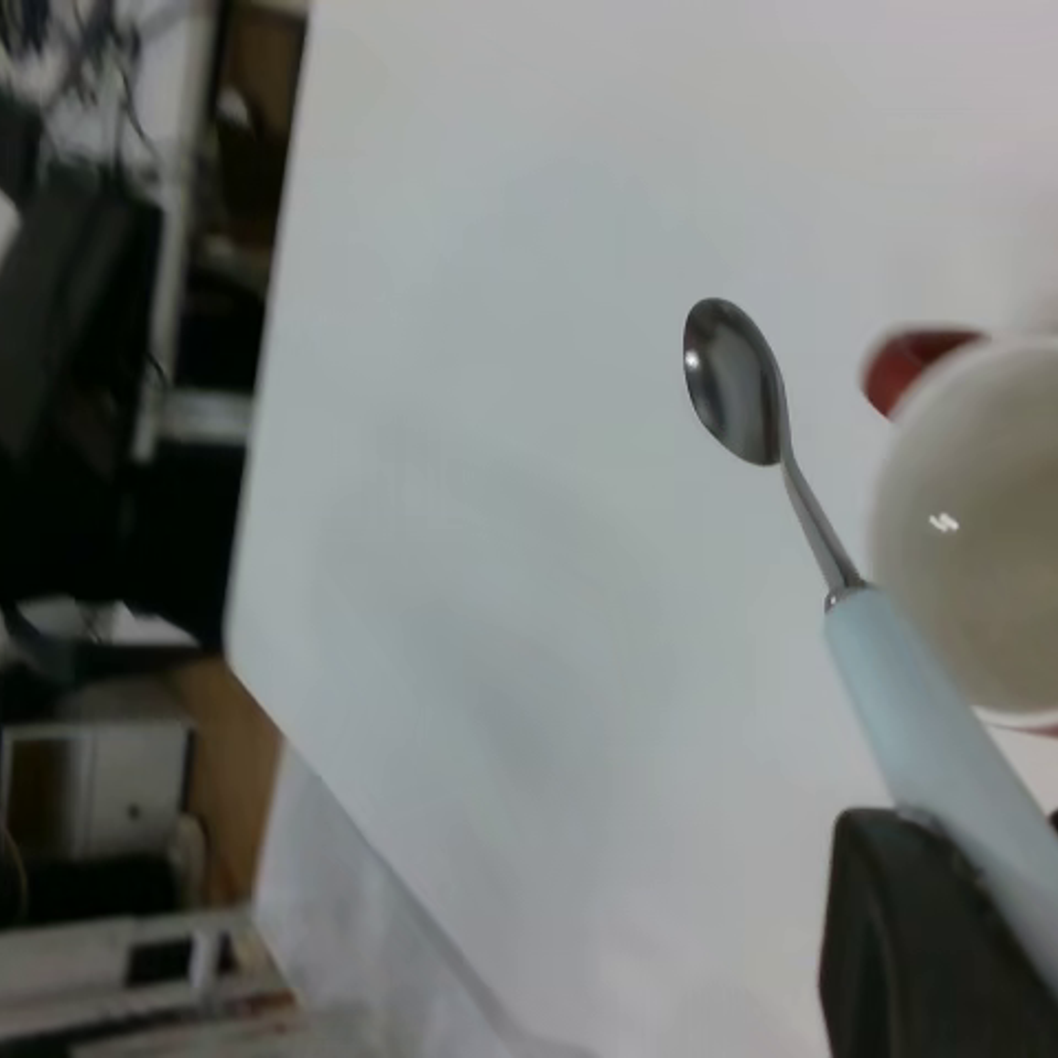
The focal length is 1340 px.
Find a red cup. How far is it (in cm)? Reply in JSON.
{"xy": [1026, 530], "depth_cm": 30.2}
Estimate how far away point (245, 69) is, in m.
1.20
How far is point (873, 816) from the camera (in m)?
0.12
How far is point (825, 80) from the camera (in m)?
0.43
